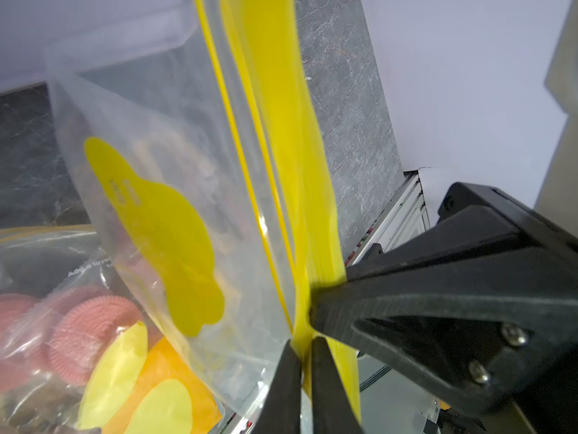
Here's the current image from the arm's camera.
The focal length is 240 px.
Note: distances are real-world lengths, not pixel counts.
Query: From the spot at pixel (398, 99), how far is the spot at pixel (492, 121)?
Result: ~6.2 inches.
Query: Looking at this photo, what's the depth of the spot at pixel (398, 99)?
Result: ~17.4 inches.
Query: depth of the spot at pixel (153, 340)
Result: ~6.5 inches.
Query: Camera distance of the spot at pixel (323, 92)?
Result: ~12.8 inches.
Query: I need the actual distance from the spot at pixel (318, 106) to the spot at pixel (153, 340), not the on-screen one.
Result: ~11.5 inches.
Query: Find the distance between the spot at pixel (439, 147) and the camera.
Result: ~18.1 inches.
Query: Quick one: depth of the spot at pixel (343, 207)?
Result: ~14.1 inches.
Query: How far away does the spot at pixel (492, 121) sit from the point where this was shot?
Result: ~15.3 inches.
